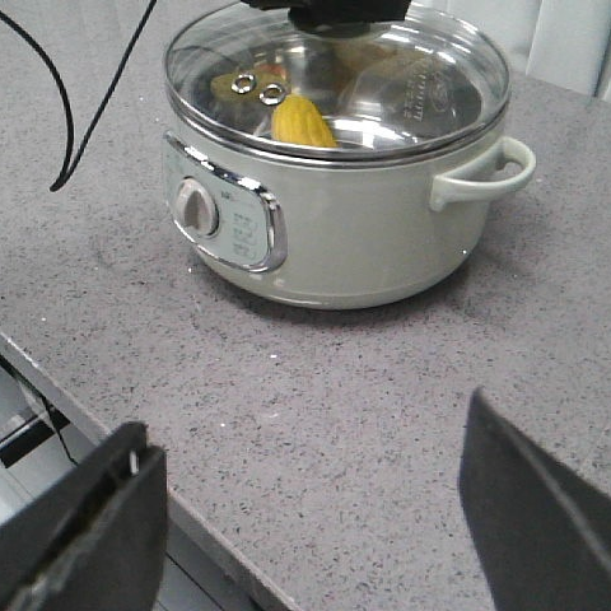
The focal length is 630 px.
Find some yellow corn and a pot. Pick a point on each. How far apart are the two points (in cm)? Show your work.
Yellow corn: at (302, 122), depth ≈ 47.8 cm
Pot: at (340, 217), depth ≈ 37.8 cm
Gap across the image ≈ 8.6 cm
Depth gap = 47.8 − 37.8 = 10.0 cm
Total distance = √(gap across the image² + depth gap²) = √(8.6² + 10.0²) = 13.2 cm
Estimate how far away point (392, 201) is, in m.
0.375
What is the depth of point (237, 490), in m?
0.357
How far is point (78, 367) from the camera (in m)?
0.422
